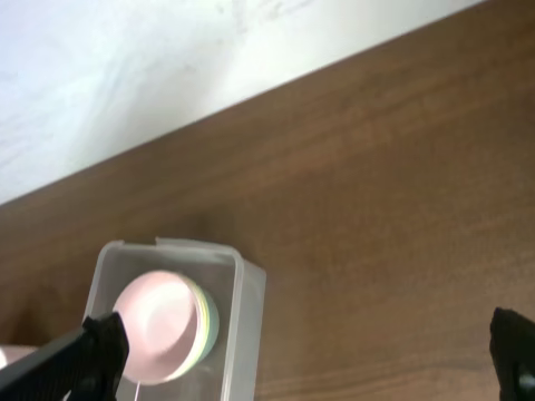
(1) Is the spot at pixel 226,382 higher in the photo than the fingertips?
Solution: no
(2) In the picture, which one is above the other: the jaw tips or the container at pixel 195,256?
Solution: the container at pixel 195,256
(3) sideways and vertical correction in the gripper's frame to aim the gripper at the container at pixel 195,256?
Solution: left by 5.2 in, down by 7.1 in
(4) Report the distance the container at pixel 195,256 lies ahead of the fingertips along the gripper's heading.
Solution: 12.0 in
